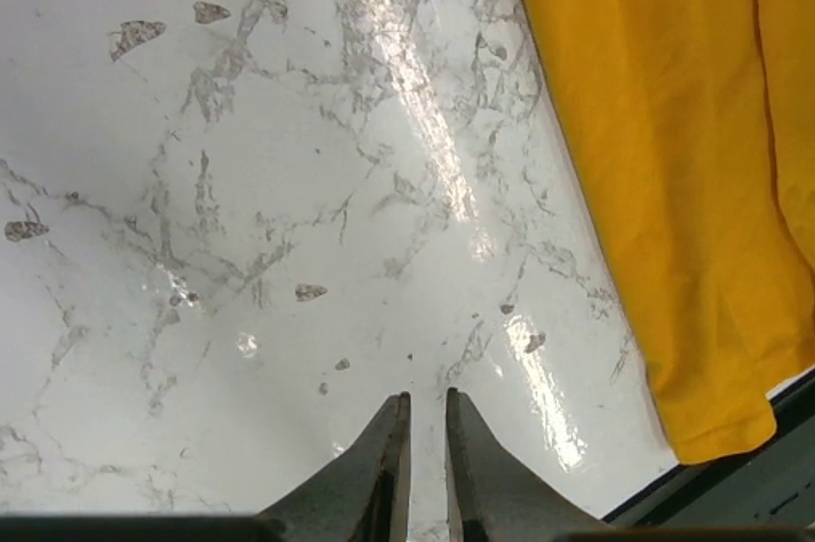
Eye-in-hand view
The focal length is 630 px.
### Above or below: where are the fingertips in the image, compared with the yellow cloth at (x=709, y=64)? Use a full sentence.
In the image, the fingertips are below the yellow cloth at (x=709, y=64).

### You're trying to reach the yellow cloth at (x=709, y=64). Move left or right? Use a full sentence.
With respect to the fingers, the yellow cloth at (x=709, y=64) is located on the right.

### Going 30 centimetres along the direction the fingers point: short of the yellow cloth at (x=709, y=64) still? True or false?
false

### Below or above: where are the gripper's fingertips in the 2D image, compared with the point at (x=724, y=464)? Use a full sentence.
In the 2D image, the gripper's fingertips are above the point at (x=724, y=464).

